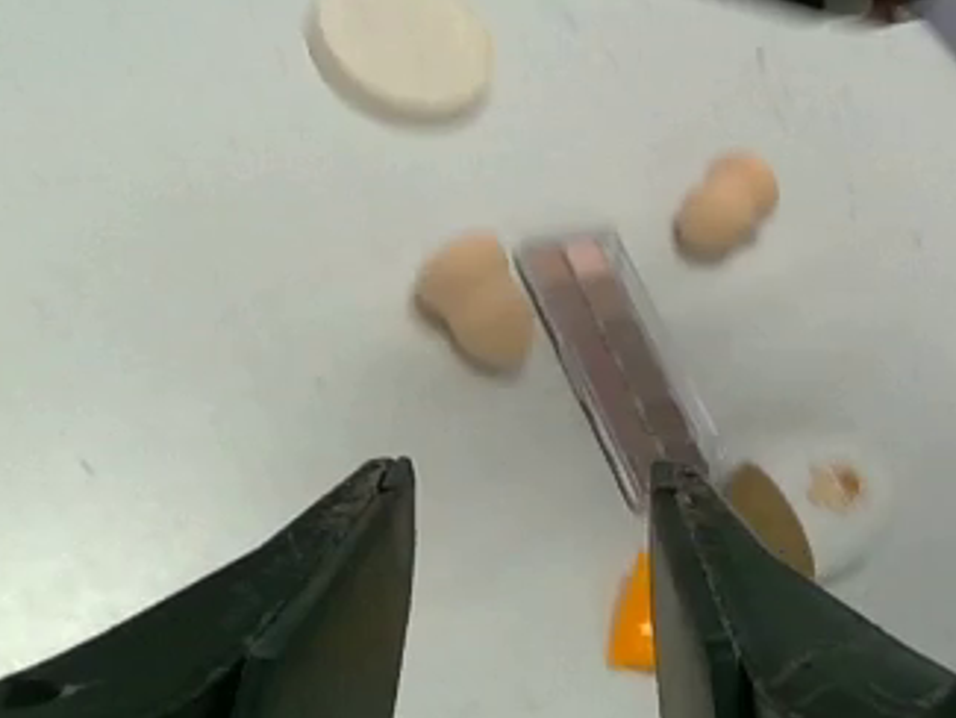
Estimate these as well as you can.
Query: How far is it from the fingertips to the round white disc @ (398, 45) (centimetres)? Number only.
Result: 42.0
